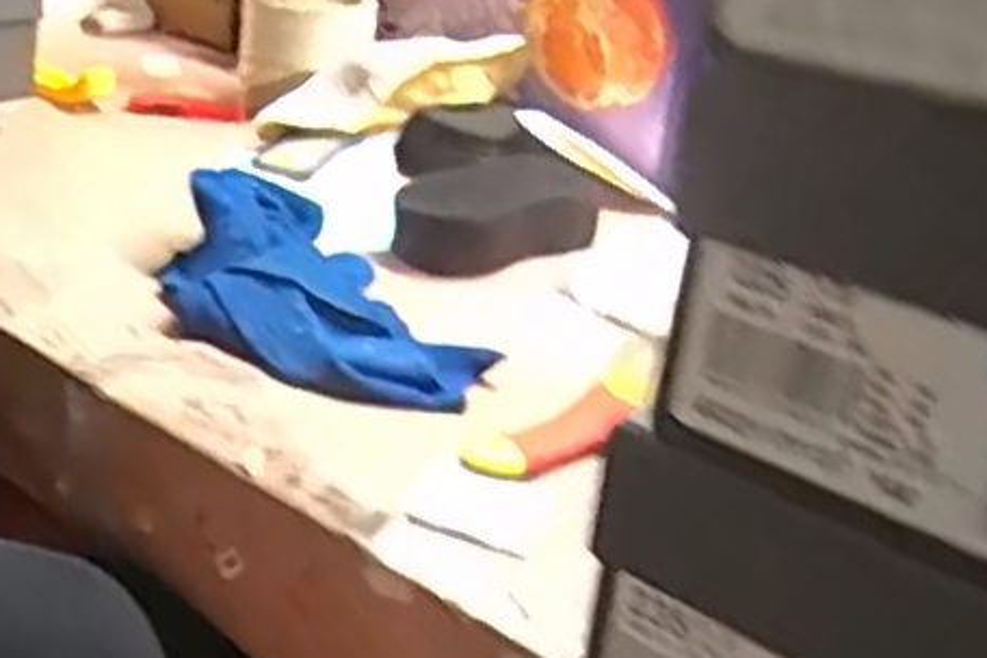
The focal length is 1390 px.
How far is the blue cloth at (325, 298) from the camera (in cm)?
60.9
